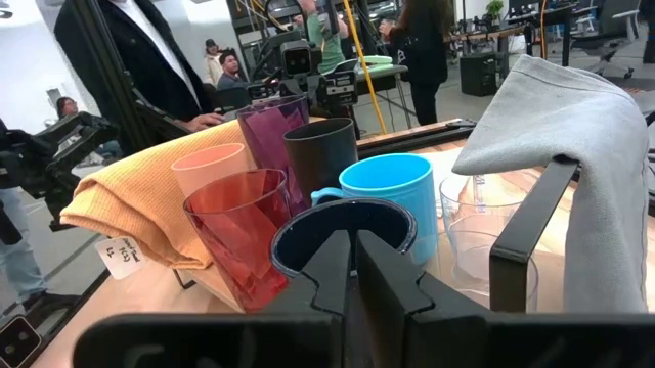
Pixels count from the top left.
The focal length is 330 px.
Relative to the gripper, how far over to the left or right is the matte black cup near <321, 142> in inches? Left 0.5 inches.
How far is the matte black cup near <321, 142> from me, looking through this camera in inches? Approx. 12.8 inches.
